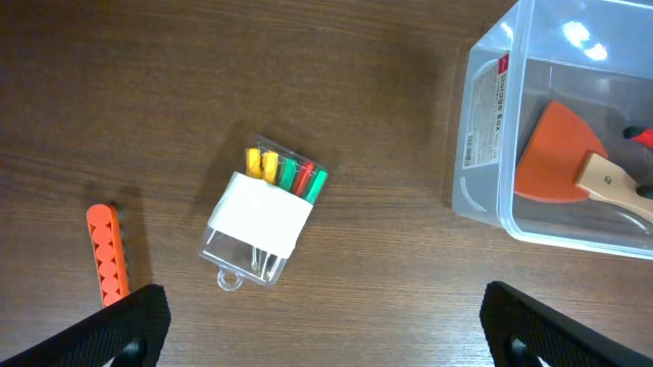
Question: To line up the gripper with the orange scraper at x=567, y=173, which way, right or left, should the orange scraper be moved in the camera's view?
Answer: left

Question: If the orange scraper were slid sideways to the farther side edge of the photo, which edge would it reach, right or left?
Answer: left

